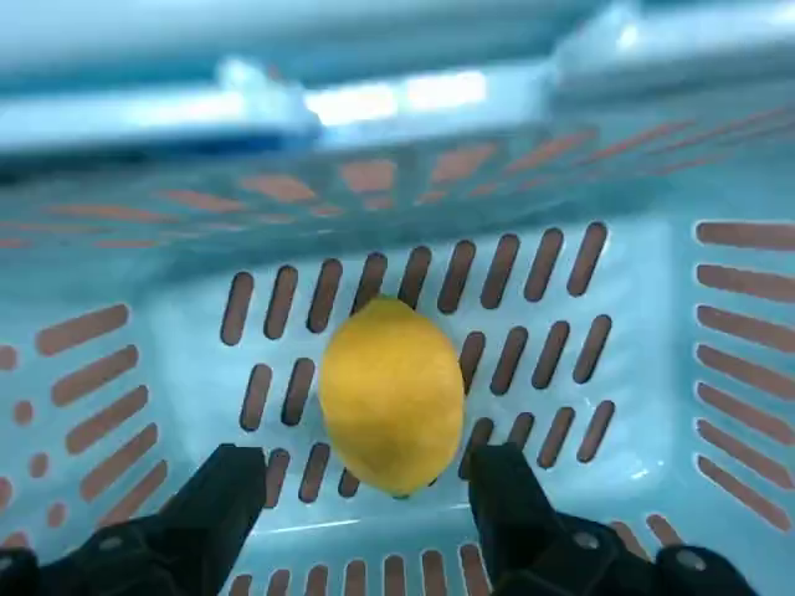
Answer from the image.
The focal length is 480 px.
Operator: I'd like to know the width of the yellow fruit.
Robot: 7.4 cm
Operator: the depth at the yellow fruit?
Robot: 19.0 cm
